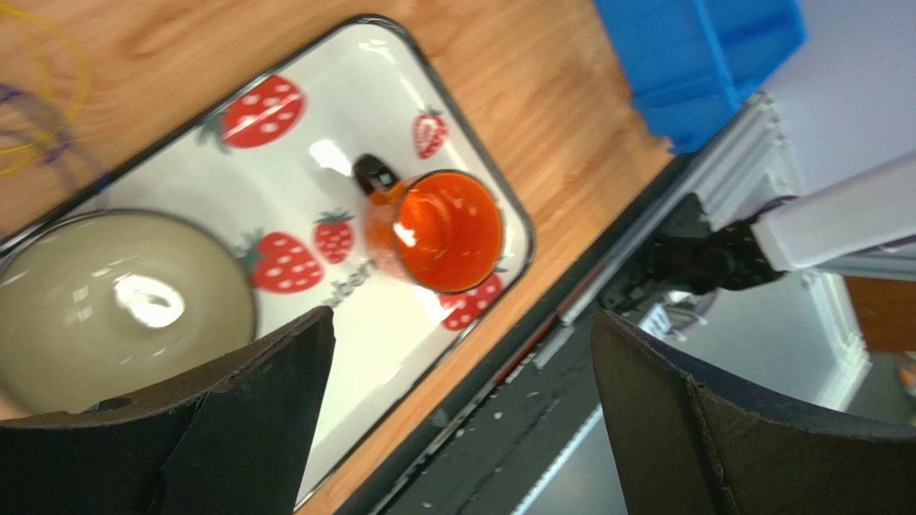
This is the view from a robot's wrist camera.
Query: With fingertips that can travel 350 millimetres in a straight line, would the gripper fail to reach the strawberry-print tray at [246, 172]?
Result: no
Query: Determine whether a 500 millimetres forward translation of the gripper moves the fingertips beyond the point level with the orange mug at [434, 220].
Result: yes
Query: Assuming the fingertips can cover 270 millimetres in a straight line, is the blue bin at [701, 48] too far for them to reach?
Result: yes
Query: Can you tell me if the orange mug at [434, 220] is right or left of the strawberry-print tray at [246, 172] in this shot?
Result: right
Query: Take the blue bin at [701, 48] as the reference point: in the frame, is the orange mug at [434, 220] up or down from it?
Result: down
